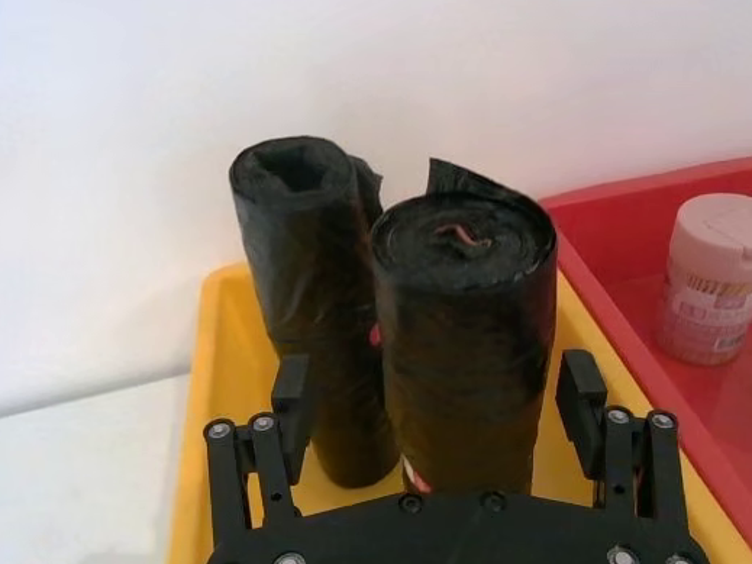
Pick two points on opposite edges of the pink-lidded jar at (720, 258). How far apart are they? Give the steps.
True size ≈ 9.3 cm
Edge pixels: (687, 359), (742, 194)
Apparent size = √((742 - 687)² + (359 - 194)²) = 174 px
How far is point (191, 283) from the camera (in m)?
0.33
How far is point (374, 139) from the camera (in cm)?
28.9
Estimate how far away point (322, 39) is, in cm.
25.4
